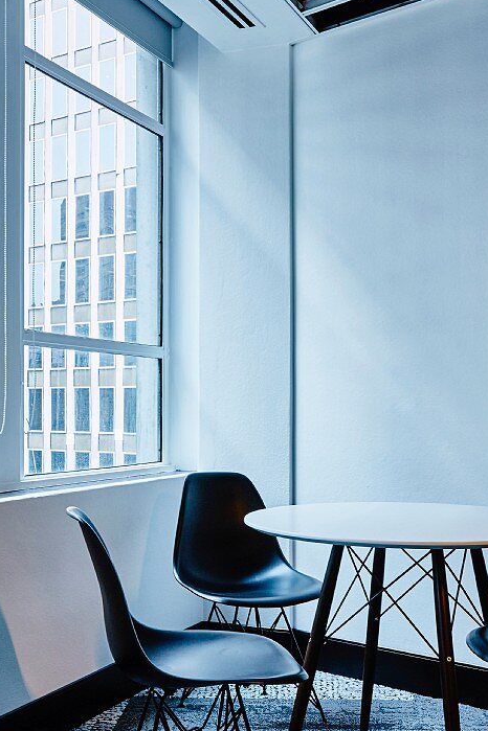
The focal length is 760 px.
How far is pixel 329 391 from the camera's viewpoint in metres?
3.77

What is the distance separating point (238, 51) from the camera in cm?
412

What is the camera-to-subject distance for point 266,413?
12.9ft

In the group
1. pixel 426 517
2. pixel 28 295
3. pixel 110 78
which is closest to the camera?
pixel 426 517

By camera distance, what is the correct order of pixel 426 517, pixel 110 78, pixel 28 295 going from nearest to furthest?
pixel 426 517 < pixel 28 295 < pixel 110 78

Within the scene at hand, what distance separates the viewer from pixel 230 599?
2983mm

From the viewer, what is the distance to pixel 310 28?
380 centimetres

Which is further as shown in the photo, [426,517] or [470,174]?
[470,174]

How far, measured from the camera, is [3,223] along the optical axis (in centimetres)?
315

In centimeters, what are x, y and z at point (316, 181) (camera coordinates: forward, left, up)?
(387, -37, 93)

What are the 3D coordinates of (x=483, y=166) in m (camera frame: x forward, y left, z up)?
(3.36, -1.05, 0.87)

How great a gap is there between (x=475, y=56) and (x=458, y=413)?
62.2 inches

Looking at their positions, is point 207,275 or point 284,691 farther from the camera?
point 207,275

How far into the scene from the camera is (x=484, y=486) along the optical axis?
328 centimetres

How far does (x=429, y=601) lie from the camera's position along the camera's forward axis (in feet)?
11.2

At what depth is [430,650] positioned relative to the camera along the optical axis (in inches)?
134

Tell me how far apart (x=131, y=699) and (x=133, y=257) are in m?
2.20

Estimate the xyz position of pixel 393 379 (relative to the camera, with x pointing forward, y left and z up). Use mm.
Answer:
(3556, -702, -65)

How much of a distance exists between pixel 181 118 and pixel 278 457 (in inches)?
76.5

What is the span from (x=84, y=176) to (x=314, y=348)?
1.39 meters

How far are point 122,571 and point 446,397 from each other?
1677 mm

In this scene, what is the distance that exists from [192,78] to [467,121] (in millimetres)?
1603

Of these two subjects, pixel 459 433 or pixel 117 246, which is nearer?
pixel 459 433
